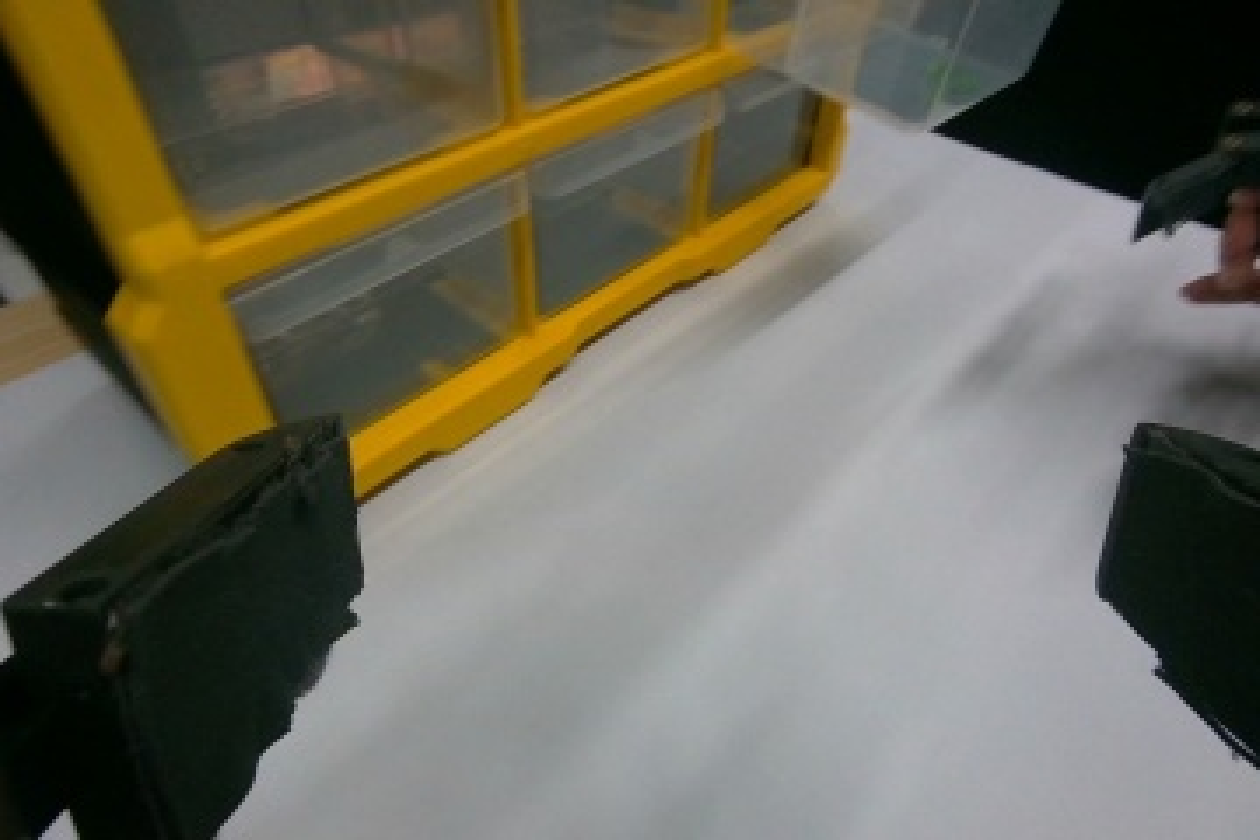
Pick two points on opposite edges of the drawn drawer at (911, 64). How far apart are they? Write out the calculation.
Real span ≈ 12.3 cm
Endpoints: (768, 64), (1030, 64)
Apparent span = 1030 - 768 = 262 px
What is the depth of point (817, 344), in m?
0.389
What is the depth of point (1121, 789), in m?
0.238
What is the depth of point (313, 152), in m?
0.222
